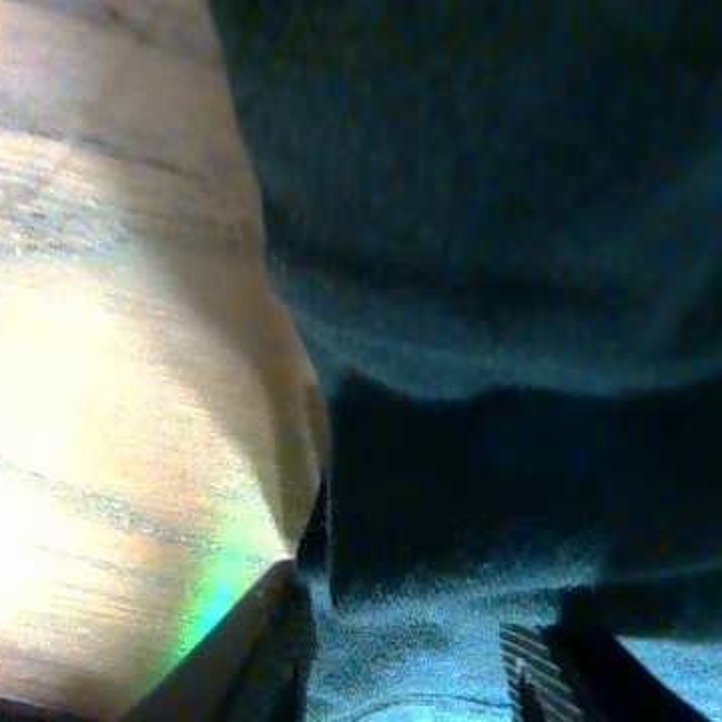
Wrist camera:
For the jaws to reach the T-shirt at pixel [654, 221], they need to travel two centimetres right, six centimetres up and two centimetres back.
